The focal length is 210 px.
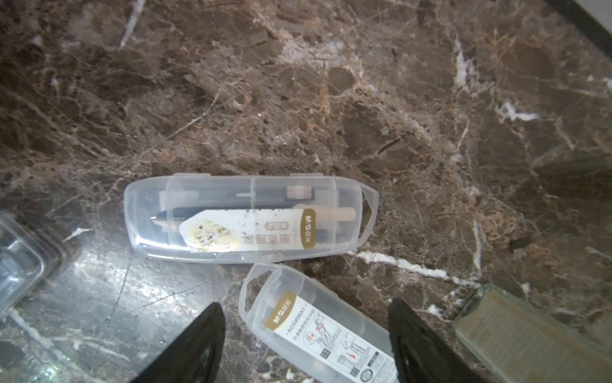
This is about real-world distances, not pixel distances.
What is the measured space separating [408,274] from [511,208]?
0.273 feet

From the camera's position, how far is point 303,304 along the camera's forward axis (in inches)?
4.83

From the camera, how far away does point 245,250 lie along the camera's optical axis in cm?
11.8

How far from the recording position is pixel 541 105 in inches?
5.64

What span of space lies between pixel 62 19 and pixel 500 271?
0.308 metres

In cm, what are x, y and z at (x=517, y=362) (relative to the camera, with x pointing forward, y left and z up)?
(11.3, -11.3, -8.5)

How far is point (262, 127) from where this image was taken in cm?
13.0

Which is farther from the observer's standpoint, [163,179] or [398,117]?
[398,117]

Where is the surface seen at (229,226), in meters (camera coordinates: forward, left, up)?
(0.115, 0.040, -0.018)

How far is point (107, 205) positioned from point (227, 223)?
7.7cm

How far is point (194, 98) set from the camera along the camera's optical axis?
12.5 cm

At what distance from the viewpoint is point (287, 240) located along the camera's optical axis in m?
0.119

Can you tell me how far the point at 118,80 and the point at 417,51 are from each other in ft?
0.584

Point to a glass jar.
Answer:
(530,331)

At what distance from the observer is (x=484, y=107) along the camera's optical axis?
14.0 cm

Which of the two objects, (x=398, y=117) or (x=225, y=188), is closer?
(x=225, y=188)

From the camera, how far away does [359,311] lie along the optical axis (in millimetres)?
135
